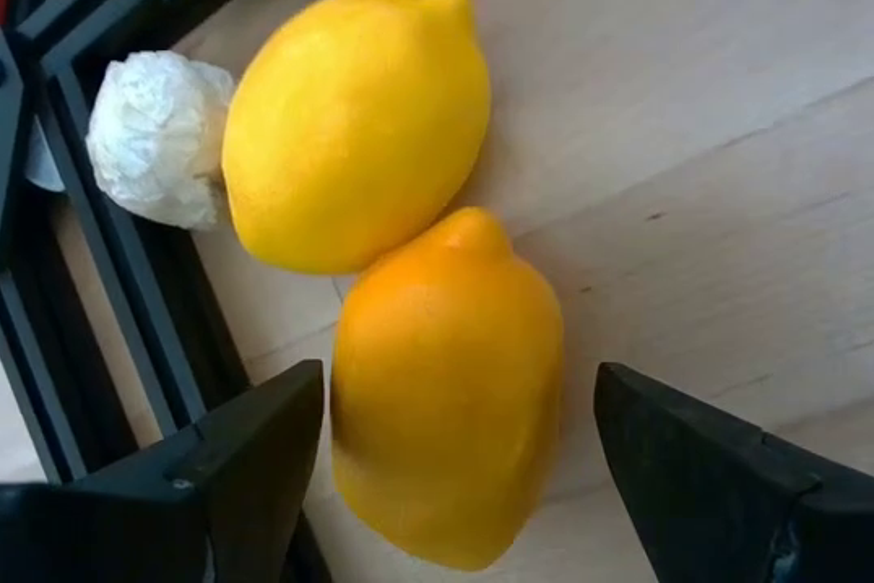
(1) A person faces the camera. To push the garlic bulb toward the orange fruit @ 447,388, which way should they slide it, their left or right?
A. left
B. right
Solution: A.
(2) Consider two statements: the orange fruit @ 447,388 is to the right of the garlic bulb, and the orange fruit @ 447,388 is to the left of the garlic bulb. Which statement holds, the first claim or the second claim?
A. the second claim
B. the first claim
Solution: B.
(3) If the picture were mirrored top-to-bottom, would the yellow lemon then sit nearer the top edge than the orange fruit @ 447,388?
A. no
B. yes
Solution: A.
